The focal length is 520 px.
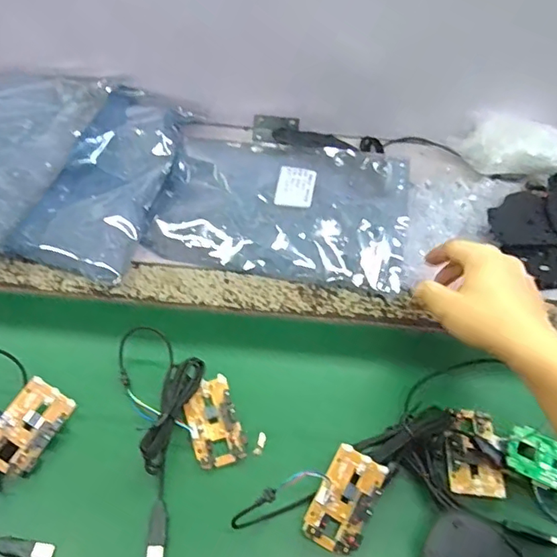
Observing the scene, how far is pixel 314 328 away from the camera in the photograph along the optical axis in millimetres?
533

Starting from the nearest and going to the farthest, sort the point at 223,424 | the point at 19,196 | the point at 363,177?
the point at 223,424
the point at 19,196
the point at 363,177

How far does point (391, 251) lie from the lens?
22.23 inches

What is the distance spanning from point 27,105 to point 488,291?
1.779ft

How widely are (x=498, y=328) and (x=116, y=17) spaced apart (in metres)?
0.741

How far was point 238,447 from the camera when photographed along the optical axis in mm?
444

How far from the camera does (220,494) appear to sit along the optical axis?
426mm

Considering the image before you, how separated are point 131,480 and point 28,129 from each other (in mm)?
411

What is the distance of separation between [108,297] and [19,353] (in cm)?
10.2

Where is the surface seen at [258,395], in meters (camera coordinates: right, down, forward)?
(-0.019, 0.113, 0.492)

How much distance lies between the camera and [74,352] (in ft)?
1.585

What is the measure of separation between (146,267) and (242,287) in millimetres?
107

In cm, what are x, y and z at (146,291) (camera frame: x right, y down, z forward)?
(-13.9, 1.3, 53.9)

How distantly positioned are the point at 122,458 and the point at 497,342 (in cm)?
32.3

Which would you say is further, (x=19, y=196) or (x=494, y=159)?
(x=494, y=159)

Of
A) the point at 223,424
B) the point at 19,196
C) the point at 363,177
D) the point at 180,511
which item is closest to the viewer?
the point at 180,511

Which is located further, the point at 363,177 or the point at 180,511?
the point at 363,177

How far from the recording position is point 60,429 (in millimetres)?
448

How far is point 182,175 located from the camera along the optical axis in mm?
638

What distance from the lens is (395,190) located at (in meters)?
0.631

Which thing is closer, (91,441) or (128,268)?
(91,441)

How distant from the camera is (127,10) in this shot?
0.814 meters

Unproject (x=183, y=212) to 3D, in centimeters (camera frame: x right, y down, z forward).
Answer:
(-11.3, -7.8, 61.5)
